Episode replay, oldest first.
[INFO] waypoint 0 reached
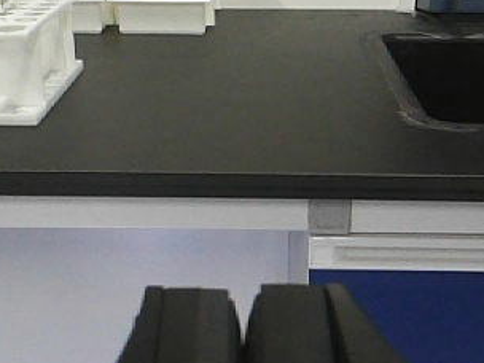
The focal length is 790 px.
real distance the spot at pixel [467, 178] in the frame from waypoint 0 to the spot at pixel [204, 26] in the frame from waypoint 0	60.6cm
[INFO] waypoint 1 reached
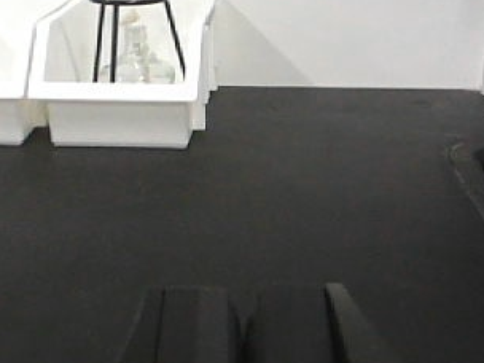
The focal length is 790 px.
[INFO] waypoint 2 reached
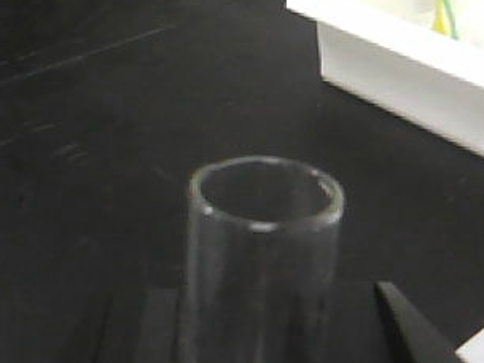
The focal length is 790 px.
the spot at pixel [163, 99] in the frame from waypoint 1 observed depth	70.3cm
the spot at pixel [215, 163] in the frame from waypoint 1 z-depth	71.0cm
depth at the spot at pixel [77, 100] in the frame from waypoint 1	71.1cm
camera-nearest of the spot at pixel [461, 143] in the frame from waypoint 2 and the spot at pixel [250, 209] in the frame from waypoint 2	the spot at pixel [250, 209] in the frame from waypoint 2
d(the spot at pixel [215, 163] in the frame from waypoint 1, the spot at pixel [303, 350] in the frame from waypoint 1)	61.0cm
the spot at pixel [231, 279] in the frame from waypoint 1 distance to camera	52.3cm
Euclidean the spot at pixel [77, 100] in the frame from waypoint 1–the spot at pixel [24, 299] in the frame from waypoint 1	25.8cm
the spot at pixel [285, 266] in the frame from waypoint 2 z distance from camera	9.8cm
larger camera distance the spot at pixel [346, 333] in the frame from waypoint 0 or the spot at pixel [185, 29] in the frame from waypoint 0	the spot at pixel [185, 29] in the frame from waypoint 0
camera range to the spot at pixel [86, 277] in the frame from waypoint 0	119.1cm
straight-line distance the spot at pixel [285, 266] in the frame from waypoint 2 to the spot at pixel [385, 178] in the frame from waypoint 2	36.2cm
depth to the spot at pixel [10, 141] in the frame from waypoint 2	48.0cm
